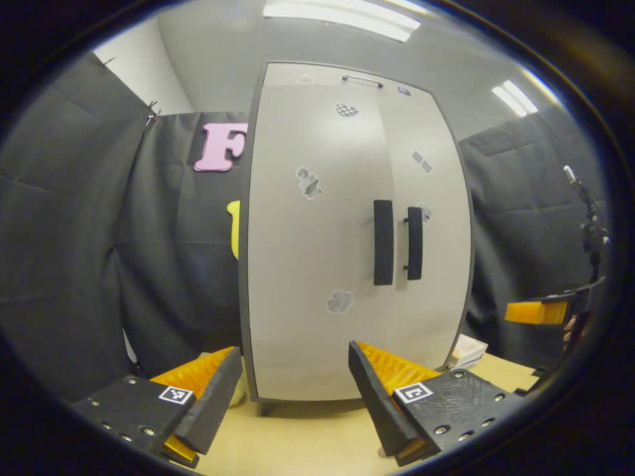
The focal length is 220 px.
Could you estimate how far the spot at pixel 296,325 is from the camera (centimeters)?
around 35.9 cm

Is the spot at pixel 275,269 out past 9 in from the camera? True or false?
true

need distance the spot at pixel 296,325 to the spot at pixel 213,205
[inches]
around 29.0 in

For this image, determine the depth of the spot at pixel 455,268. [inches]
around 17.0 in

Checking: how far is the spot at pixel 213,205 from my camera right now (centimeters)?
around 84.9 cm

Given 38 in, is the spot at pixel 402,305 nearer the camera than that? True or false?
true

